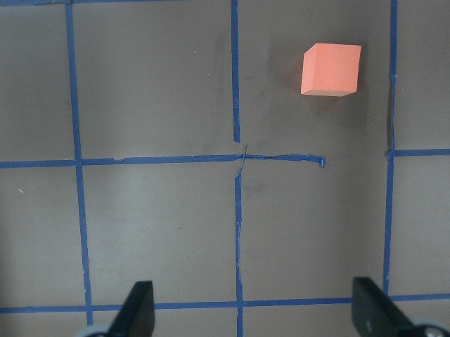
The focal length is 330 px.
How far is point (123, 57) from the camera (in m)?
0.484
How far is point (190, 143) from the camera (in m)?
0.500
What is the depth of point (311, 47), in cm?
44.4
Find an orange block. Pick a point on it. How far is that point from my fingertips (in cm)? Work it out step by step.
Where the fingertips would meet: pixel (250, 287), depth ≈ 16.0 cm
Orange block: pixel (330, 64), depth ≈ 42.7 cm
Forward = object depth − fingertip depth = 42.7 − 16.0 = 26.7 cm
Right of the fingertips ≈ 12.5 cm
Down from the fingertips ≈ -19.5 cm
Straight-line distance = √(forward² + right² + down²) = √(26.7² + 12.5² + (-19.5)²) = 35.3 cm
